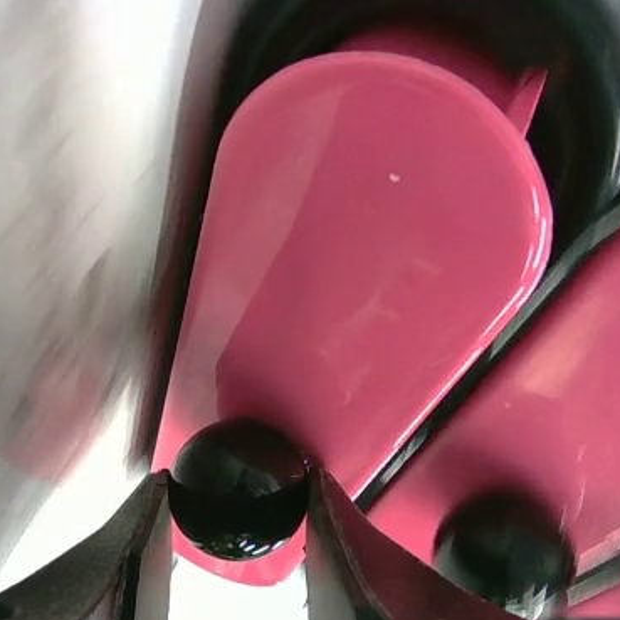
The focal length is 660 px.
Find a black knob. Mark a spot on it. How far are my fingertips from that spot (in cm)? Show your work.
Where the fingertips would meet: at (239, 487), depth ≈ 14.9 cm
Black knob: at (239, 478), depth ≈ 13.3 cm
Ahead = object depth - fingertip depth = 13.3 - 14.9 = -1.6 cm
Right of the fingertips ≈ 0.0 cm
Down from the fingertips ≈ -0.4 cm
Total distance = √(ahead² + right² + down²) = √((-1.6)² + 0.0² + (-0.4)²) = 1.6 cm
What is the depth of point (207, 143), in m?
0.114
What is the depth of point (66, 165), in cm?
7.2
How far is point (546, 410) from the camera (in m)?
0.131
